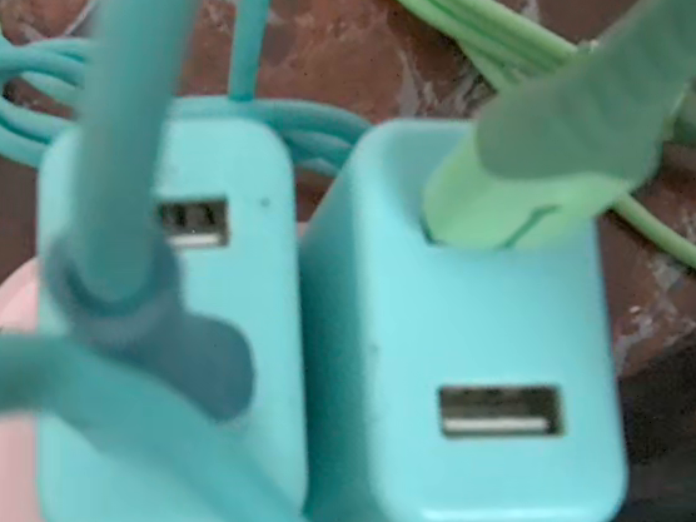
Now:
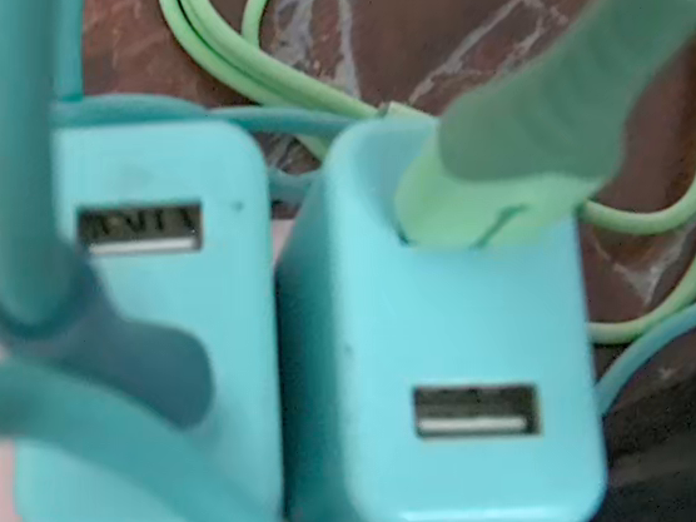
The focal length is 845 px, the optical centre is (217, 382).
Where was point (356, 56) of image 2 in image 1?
[540, 3]
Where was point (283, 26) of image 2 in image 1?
out of view
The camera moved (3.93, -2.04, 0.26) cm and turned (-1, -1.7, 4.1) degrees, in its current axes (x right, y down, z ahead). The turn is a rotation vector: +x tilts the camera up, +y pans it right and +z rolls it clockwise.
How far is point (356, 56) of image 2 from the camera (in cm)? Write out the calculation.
Same point in image 1: (540, 3)
Lens distortion: small, but non-square pixels can throw off triangulation
Depth by eye ≈ 17.1 cm
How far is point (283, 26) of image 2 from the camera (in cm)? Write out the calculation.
Same point in image 1: out of view, so can't triangulate
Depth by eye ≈ 17.3 cm
